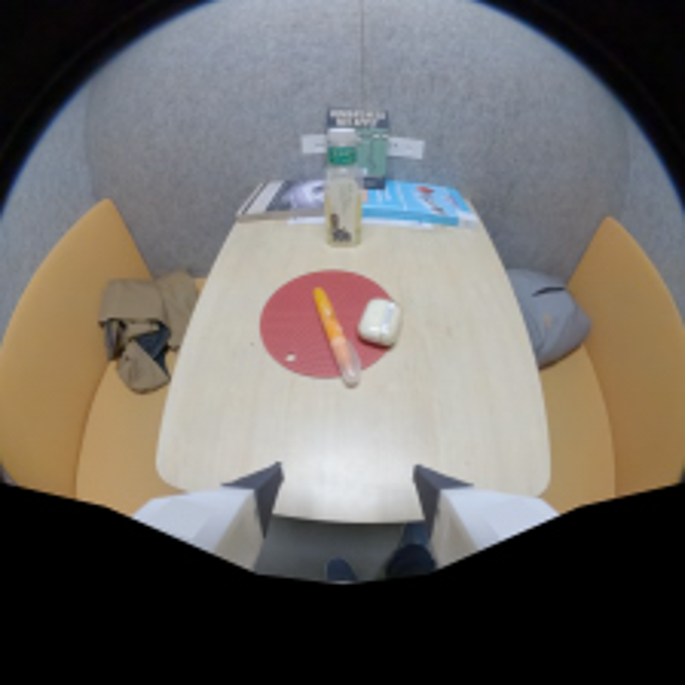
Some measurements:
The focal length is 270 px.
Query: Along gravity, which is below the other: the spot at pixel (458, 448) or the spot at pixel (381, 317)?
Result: The spot at pixel (458, 448)
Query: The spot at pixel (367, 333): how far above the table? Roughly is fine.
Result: About 2 cm
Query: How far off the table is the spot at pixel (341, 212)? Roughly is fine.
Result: About 7 cm
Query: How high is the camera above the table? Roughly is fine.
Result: About 25 cm
